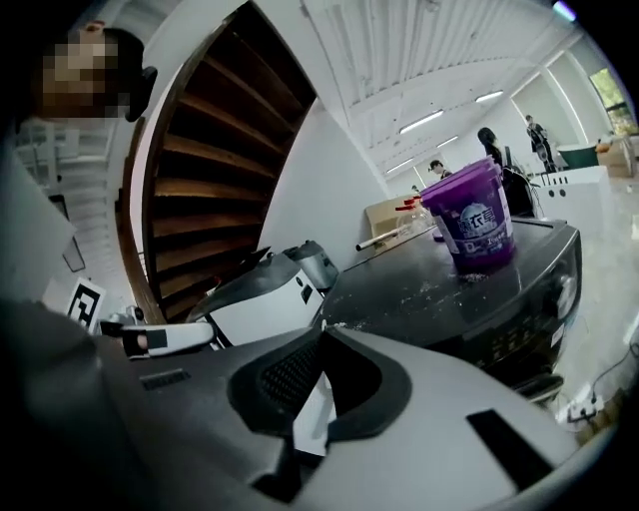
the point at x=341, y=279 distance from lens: 2.0 feet.
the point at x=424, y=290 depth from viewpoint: 0.8 feet.
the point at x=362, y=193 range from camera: 4.8 feet.
